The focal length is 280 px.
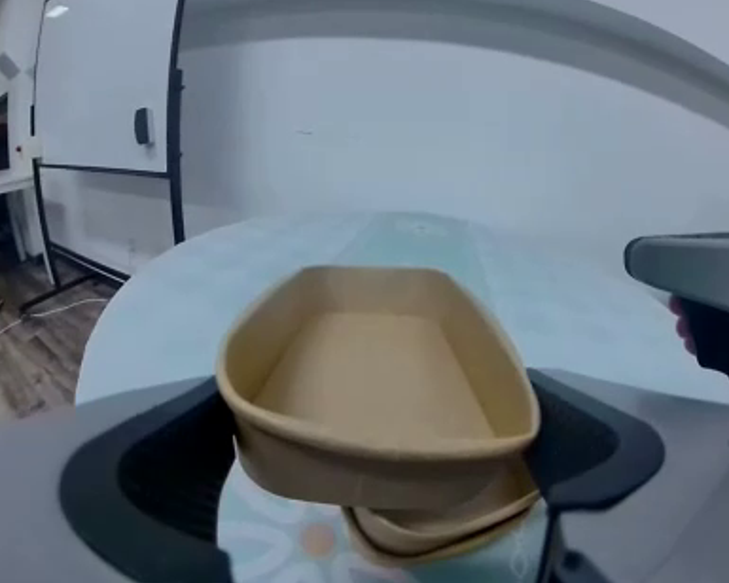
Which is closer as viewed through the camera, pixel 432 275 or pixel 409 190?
pixel 432 275

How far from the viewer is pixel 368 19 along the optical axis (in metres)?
0.687

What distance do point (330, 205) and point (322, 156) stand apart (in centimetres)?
18.3

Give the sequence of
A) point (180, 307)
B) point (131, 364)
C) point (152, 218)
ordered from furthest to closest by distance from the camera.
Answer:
point (152, 218) > point (180, 307) > point (131, 364)

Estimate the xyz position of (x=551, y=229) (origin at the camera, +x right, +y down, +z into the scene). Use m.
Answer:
(0.660, -0.197, 0.877)

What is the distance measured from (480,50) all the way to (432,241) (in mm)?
663

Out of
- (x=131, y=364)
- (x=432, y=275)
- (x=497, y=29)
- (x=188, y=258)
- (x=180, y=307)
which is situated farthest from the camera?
(x=497, y=29)

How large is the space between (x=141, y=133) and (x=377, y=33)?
84.0 cm

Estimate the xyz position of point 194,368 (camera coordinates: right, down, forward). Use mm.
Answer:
(-164, 79, 260)

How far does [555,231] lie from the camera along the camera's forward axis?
34.47 inches

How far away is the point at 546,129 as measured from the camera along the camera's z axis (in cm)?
73.4

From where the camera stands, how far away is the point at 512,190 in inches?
33.50

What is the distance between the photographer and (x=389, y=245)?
634 millimetres

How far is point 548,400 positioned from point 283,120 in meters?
1.120

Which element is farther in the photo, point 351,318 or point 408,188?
point 408,188

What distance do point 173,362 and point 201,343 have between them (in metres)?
0.038

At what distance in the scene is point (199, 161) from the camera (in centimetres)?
105.9

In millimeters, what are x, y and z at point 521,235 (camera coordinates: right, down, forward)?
(542, -179, 893)

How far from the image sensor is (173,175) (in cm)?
74.1

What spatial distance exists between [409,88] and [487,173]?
387mm

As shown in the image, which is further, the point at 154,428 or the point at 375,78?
the point at 375,78

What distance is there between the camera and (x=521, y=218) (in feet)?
2.906

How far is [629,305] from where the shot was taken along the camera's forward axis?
44.6 cm
